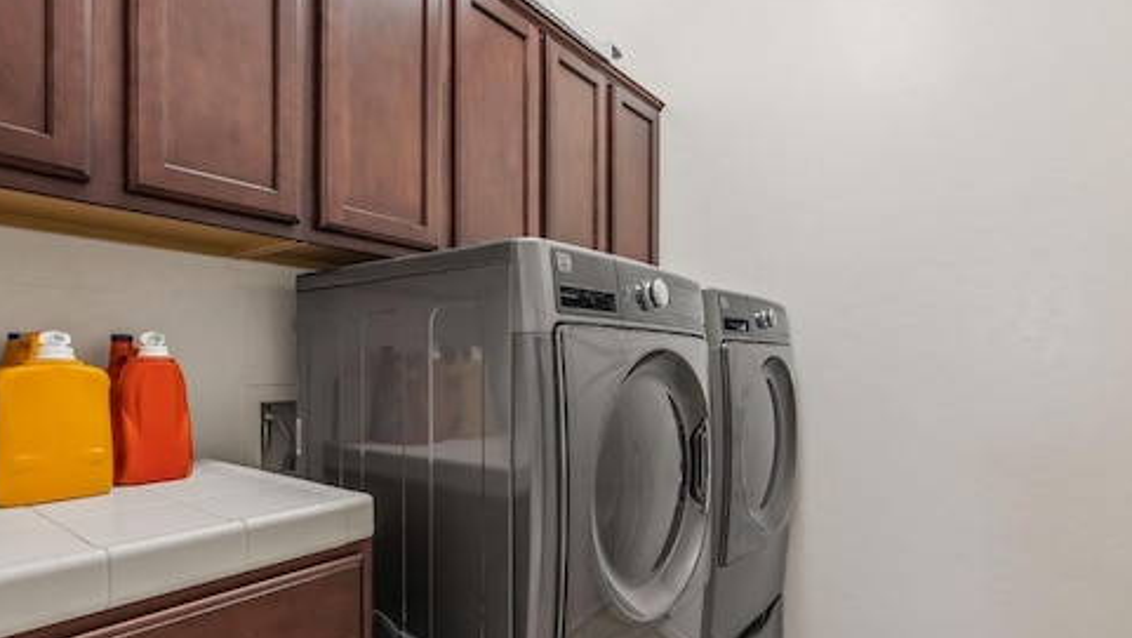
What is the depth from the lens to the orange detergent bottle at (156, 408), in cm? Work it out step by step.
Opposite edges: (147, 331), (153, 484)
Physical size across the line of sight ≈ 30.9 cm
Size in the image = sqrt((153 - 147)^2 + (484 - 331)^2) = 153 px
Focal length ≈ 610 px
Distance = focal length * physical size / size in the image = 610 * 30.9 / 153 = 123.2 cm
